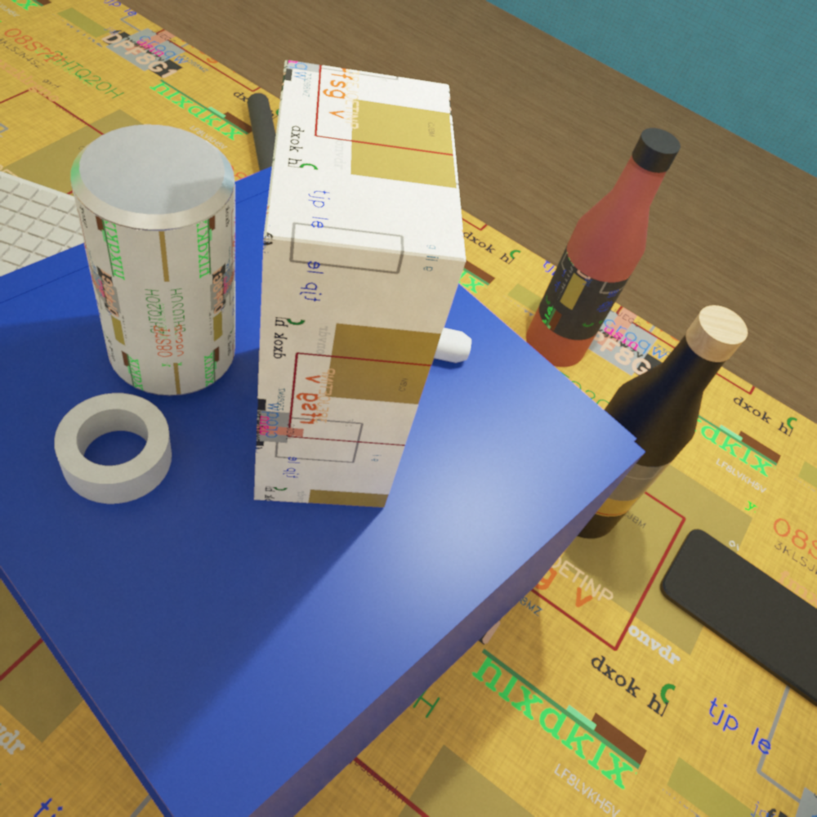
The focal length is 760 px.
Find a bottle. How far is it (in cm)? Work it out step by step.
Pixel: (600, 256)
Edges: (575, 228), (636, 263)
Size in pixels = sqrt((636 - 575)^2 + (263 - 228)^2) = 70 px
Physical size: about 5.7 cm
Distance from the camera = focal length * physical size / size in pixels = 760 * 5.7 / 70 = 61.9 cm
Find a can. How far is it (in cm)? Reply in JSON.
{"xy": [160, 254], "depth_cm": 31.7}
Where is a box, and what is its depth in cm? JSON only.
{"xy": [352, 279], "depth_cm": 25.4}
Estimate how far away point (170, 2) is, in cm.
243.9
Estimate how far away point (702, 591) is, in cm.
60.4
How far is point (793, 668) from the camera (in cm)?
58.0
